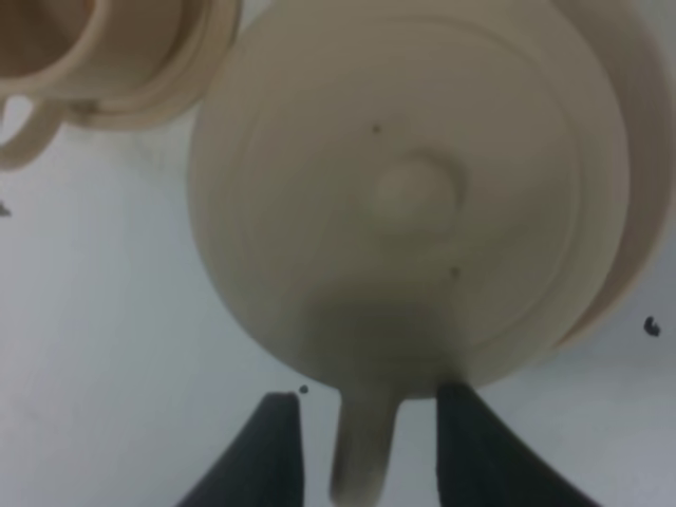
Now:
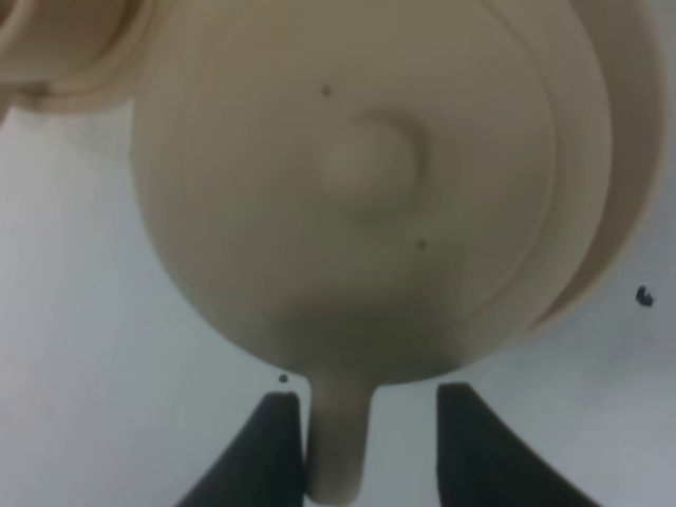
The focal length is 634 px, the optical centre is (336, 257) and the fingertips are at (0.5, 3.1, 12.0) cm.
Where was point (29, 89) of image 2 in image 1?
[80, 105]
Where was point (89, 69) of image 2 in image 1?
[138, 90]
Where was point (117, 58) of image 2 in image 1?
[165, 81]
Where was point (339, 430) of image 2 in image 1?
[363, 439]
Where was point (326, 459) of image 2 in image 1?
[352, 468]
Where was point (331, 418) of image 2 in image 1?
[359, 429]
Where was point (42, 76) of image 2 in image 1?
[97, 94]
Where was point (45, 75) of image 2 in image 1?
[100, 93]
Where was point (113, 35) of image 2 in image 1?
[163, 61]
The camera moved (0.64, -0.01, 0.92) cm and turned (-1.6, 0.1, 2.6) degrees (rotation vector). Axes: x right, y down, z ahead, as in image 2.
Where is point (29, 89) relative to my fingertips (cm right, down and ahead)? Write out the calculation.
Match in image 1: (80, 105)
Lens distortion: small
With the camera's turn undone = (80, 105) rotated by (1.6, -0.1, -2.6) degrees = (70, 98)
Parallax in x = 70 - 29 = 41 px
Pixels from centre = 70 - 336 = -266 px
Depth = (focal length · move right - pixels from centre · move ahead) / parallax = (634 · 0.64 - (-266) · 0.92) / 41 = (405.76 - (-244.72)) / 41 = 650.48 / 41 = 15.9 cm
Right of the camera = (x - centre x) · depth / focal length = (29 - 336) · 15.9 / 634 = -7.7 cm
Down from the camera = (y - centre y) · depth / focal length = (89 - 257) · 15.9 / 634 = -4.2 cm
From the fingertips = (right, down, depth) - fingertips = (-7.7, -4.2, 15.9) - (0.5, 3.1, 12.0) = (-8.2, -7.3, 3.9) cm
Between the fingers? no
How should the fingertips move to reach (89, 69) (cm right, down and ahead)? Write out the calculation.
Match in image 1: (138, 90)
Lens distortion: small
With the camera's turn undone = (138, 90) rotated by (1.6, -0.1, -2.6) degrees = (127, 80)
Parallax in x = 127 - 89 = 38 px
Pixels from centre = 127 - 336 = -209 px
Depth = (focal length · move right - pixels from centre · move ahead) / parallax = (634 · 0.64 - (-209) · 0.92) / 38 = (405.76 - (-192.28)) / 38 = 598.04 / 38 = 15.7 cm
Right of the camera = (x - centre x) · depth / focal length = (89 - 336) · 15.7 / 634 = -6.1 cm
Down from the camera = (y - centre y) · depth / focal length = (69 - 257) · 15.7 / 634 = -4.7 cm
From the fingertips = (right, down, depth) - fingertips = (-6.1, -4.7, 15.7) - (0.5, 3.1, 12.0) = (-6.6, -7.8, 3.7) cm
Between the fingers? no
